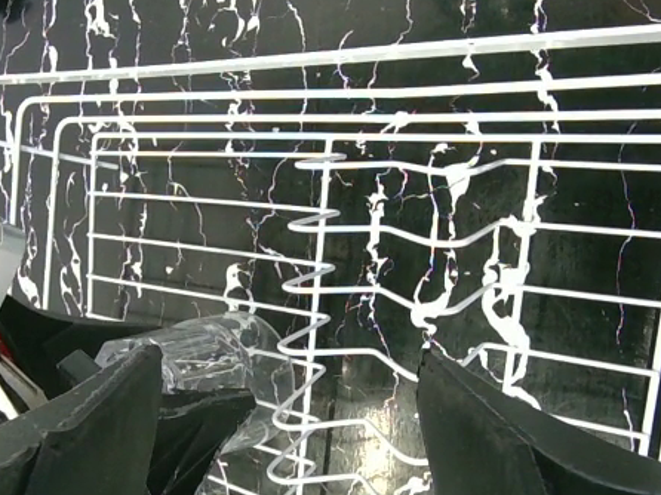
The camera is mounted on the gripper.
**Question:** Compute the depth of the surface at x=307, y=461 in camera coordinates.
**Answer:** 14.0 inches

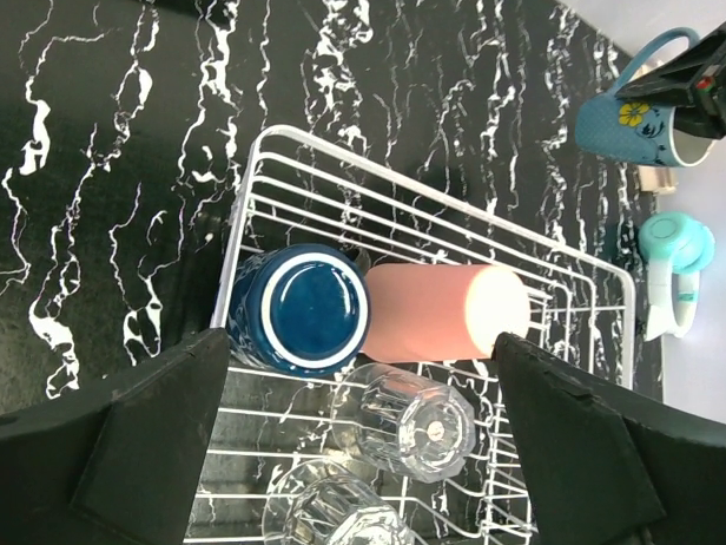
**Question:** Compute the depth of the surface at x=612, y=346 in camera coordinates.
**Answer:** 24.7 inches

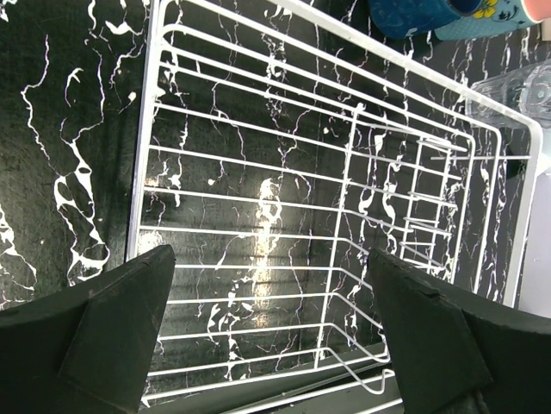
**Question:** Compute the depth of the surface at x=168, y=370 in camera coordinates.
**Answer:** 11.4 inches

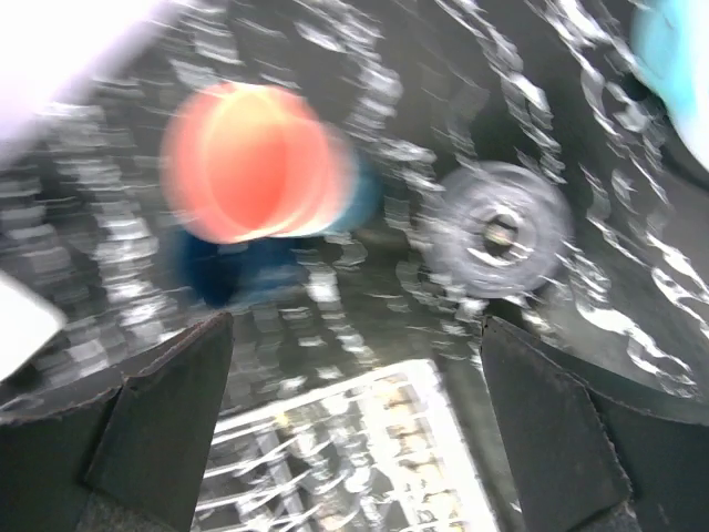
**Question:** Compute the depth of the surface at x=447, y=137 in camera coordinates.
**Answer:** 14.6 inches

